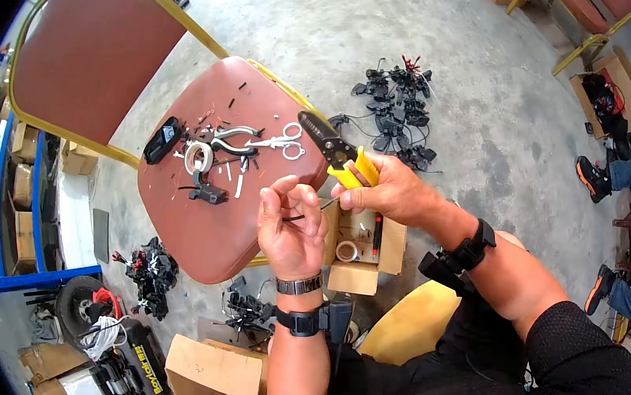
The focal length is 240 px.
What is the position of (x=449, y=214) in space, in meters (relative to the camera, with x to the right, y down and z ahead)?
(0.157, 0.019, 0.253)

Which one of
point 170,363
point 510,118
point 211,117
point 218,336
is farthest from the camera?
point 218,336

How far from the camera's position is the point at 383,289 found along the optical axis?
0.75 meters

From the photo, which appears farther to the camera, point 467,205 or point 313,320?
point 467,205

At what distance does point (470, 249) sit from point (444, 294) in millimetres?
309

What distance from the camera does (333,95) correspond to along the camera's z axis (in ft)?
2.76

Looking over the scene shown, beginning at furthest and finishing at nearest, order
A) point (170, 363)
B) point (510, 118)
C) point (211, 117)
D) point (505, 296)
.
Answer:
point (510, 118)
point (170, 363)
point (211, 117)
point (505, 296)

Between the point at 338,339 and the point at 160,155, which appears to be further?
the point at 160,155

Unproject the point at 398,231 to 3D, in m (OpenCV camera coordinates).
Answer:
(0.227, 0.092, 0.633)

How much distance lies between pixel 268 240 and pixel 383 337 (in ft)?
1.35

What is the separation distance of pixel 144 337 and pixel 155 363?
0.594 ft

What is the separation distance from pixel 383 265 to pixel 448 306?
0.796ft

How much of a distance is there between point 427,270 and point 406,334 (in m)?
0.28

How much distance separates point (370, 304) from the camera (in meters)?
0.76

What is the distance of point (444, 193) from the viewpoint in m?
0.74

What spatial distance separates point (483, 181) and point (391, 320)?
0.58 metres

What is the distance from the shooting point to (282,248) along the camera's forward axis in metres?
0.27

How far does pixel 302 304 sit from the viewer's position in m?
0.28

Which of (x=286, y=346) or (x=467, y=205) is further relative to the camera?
(x=467, y=205)

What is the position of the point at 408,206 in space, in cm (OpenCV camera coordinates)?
(10.6, 1.0, 26.1)

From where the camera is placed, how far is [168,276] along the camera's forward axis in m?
0.89

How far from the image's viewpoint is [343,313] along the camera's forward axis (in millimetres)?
288

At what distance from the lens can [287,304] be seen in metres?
0.29
